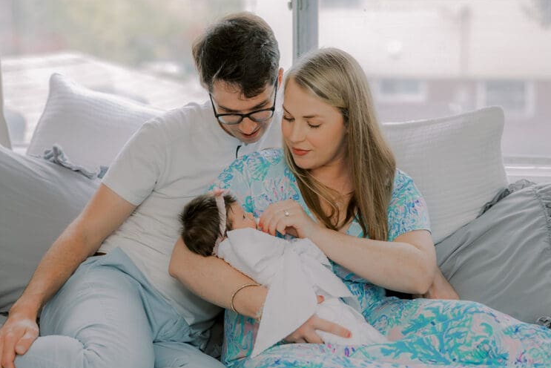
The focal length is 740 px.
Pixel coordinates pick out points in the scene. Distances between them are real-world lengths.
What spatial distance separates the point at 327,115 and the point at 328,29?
3.45 feet

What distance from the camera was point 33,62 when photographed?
3.16 m

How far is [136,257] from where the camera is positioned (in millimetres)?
1968

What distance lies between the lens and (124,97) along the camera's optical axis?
2.83 metres

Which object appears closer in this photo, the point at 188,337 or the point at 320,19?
the point at 188,337

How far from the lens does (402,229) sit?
1.89 meters

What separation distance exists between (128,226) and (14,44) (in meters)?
1.50

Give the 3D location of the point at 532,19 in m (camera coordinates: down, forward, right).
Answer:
(-0.59, 2.67, 0.93)

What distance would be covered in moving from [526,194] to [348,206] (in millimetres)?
603

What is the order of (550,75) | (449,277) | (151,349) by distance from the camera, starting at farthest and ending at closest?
(550,75) → (449,277) → (151,349)

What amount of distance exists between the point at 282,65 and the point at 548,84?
39.0 inches

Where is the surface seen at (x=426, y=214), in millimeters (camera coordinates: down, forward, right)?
(79, 1959, 400)

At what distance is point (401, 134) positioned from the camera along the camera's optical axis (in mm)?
2298

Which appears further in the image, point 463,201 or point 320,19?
point 320,19

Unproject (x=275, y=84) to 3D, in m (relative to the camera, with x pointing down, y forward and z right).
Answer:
(-0.26, 1.92, 0.00)

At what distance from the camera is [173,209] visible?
2.00 meters

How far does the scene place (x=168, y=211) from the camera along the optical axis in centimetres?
200

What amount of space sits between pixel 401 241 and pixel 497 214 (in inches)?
18.2

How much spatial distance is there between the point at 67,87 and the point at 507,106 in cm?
160

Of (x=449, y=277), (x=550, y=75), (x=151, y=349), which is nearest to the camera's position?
(x=151, y=349)

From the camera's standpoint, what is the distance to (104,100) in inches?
100

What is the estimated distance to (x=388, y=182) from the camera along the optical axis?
6.36ft

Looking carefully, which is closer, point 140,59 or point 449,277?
point 449,277
